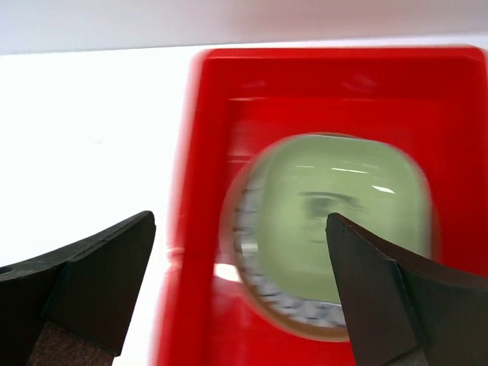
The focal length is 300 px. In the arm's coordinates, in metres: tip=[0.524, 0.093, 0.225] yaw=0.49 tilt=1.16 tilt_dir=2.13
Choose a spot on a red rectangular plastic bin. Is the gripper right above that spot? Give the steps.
Red rectangular plastic bin: pixel (414, 99)
Going straight down, the gripper lands at: (269, 244)
Offset right in the picture ≈ 0.170 m
Offset up in the picture ≈ 0.169 m
Picture right, in the arm's axes = (cos(yaw), sin(yaw)) = (cos(0.49), sin(0.49)) = (0.882, 0.471)
Picture up, in the arm's axes = (-sin(yaw), cos(yaw)) = (-0.471, 0.882)
Move = offset right × picture right + offset up × picture up = 0.170 × (0.882, 0.471) + 0.169 × (-0.471, 0.882) = (0.070, 0.229) m
New position = tip + move = (0.524, 0.093) + (0.070, 0.229) = (0.594, 0.322) m
Distance to move = √(0.070² + 0.229²) = 0.239 m
Lined up (within 0.02 m)? 0.239 ≥ 0.02, so no
